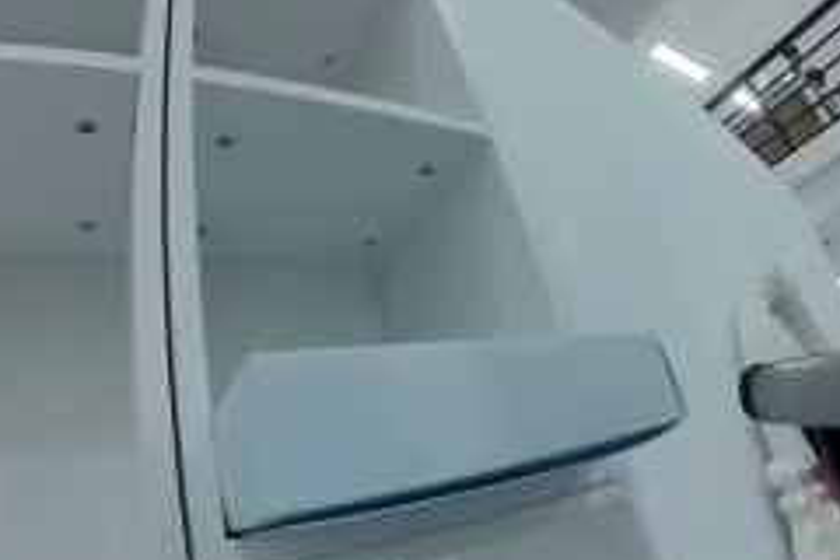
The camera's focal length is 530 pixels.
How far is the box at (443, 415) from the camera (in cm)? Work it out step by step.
True size ≈ 6.4 cm
Edges: (429, 345), (460, 492)
Size in the image = √((460 − 429)² + (492 − 345)²) = 150 px
Distance = focal length × true size / size in the image = 530 × 6.4 / 150 = 22.6 cm
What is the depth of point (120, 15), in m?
0.533
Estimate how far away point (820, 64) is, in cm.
341.3
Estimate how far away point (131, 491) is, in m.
0.403
